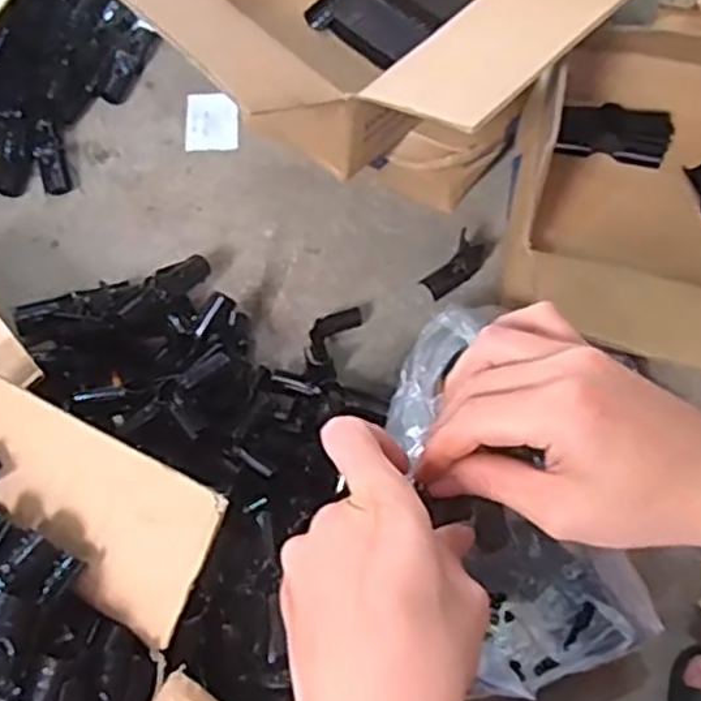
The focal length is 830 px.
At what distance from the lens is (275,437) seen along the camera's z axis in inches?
32.22

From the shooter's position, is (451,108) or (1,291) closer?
(451,108)

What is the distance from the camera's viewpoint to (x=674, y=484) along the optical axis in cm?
34.8

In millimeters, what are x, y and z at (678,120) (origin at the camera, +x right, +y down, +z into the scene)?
(376, -267, 994)

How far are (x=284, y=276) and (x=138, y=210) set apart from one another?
8.24 inches

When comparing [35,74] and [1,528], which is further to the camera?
[35,74]

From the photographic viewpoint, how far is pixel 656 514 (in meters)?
0.354

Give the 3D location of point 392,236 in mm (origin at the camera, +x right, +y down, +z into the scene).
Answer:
(47, -136, 991)

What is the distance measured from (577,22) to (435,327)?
29.7cm

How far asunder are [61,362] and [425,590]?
24.68 inches

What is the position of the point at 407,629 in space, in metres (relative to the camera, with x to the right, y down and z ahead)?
(0.020, 0.106, 0.319)

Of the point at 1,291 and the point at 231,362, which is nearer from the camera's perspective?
the point at 231,362

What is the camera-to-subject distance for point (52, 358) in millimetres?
851

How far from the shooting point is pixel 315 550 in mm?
345

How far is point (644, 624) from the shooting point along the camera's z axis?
2.384 feet

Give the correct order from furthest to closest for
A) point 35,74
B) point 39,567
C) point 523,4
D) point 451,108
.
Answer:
point 35,74 → point 523,4 → point 451,108 → point 39,567

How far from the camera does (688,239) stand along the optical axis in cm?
95.5

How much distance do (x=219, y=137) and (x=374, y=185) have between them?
0.711 ft

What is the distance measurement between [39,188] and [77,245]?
9.7 centimetres

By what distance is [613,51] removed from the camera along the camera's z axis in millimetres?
1004

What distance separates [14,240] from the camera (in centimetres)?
98.1

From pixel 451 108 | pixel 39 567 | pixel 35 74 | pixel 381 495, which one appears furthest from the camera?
pixel 35 74

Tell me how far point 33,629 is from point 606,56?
874mm
